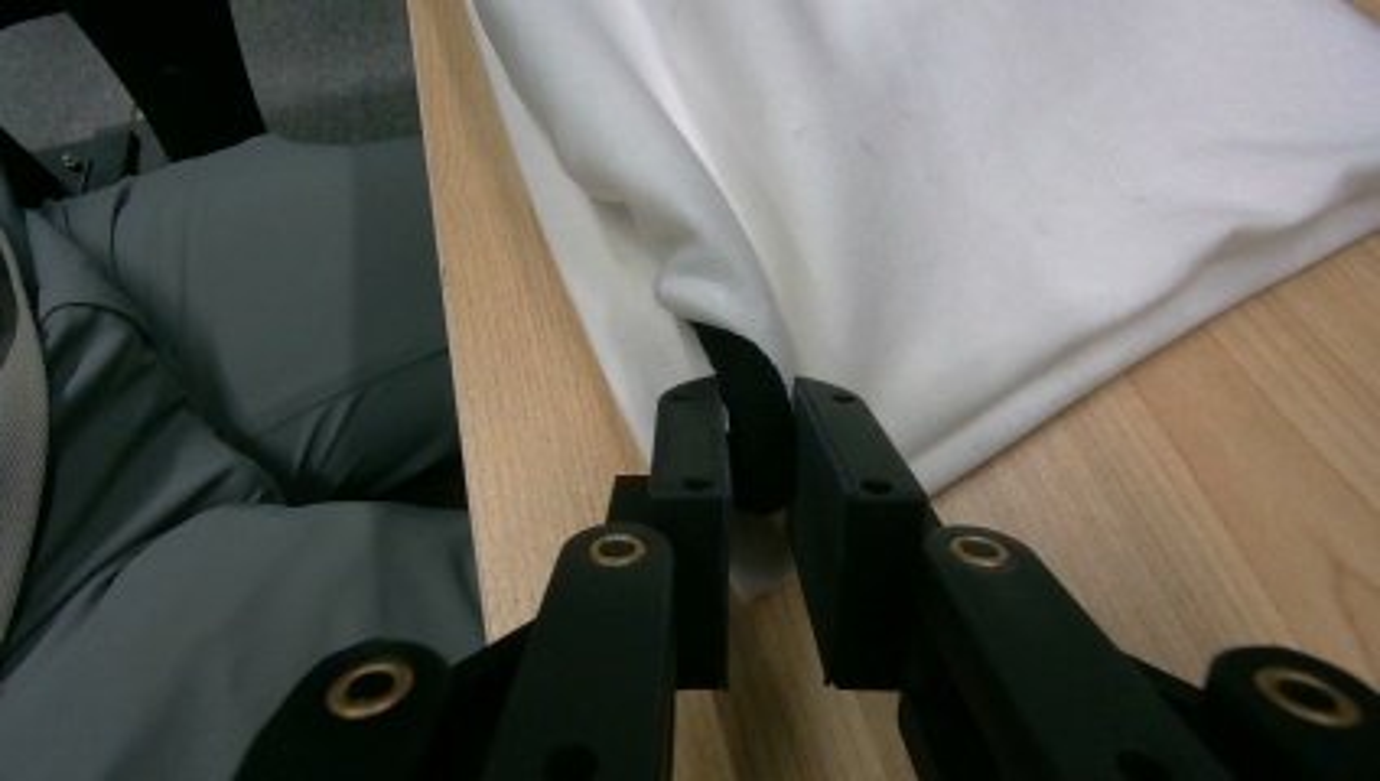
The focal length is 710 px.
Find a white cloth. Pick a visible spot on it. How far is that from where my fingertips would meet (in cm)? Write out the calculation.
Where the fingertips would meet: at (744, 431), depth ~ 11.2 cm
White cloth: at (945, 190), depth ~ 14.7 cm
Ahead = object depth - fingertip depth = 14.7 - 11.2 = 3.5 cm
Right of the fingertips ~ 4.5 cm
Down from the fingertips ~ -4.8 cm
Total distance = sqrt(ahead**2 + right**2 + down**2) = sqrt(3.5**2 + 4.5**2 + (-4.8)**2) = 7.5 cm
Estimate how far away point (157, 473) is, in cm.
26.5
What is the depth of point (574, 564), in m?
0.07
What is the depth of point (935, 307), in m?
0.12
